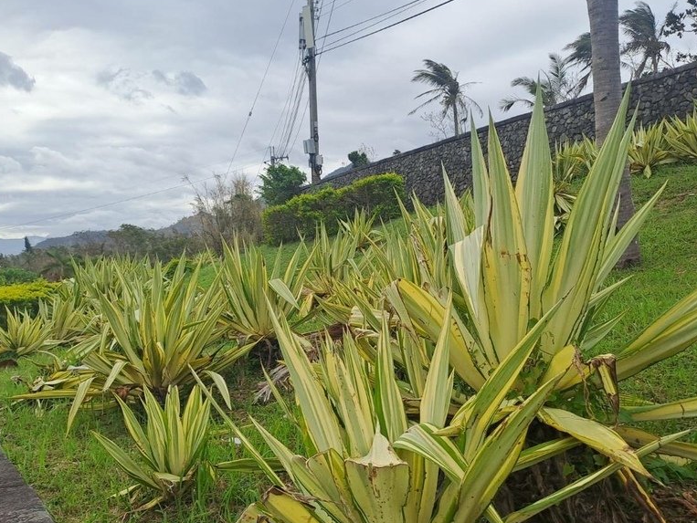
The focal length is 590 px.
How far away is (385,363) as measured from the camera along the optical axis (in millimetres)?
1524

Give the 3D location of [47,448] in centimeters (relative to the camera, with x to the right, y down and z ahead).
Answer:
(-159, 99, 319)

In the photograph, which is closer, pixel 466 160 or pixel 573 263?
pixel 573 263

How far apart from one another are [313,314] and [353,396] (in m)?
2.71

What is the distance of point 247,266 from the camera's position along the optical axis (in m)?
4.06

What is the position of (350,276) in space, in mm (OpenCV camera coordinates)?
(16, 96, 3809)

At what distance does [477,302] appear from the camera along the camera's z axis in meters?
1.61

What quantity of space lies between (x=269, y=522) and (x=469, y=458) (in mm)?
463

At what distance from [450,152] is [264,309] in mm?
11923

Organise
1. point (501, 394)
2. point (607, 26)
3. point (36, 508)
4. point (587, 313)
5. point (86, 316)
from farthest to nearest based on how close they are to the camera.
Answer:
point (86, 316), point (607, 26), point (36, 508), point (587, 313), point (501, 394)

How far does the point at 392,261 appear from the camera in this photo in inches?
140

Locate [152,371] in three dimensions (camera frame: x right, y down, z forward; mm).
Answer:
(-1133, 643, 3481)

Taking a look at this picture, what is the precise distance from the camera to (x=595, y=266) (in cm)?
164

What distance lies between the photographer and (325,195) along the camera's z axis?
15.0 m

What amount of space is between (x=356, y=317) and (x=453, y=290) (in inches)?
40.2

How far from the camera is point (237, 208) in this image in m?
19.6

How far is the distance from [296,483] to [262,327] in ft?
8.10

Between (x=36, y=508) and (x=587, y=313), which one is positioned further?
(x=36, y=508)

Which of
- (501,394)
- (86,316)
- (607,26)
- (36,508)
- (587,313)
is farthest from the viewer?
(86,316)

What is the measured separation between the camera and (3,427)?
3747 mm

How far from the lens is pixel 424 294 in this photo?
1750 mm

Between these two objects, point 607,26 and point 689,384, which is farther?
point 607,26

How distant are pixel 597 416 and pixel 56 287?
33.6 ft
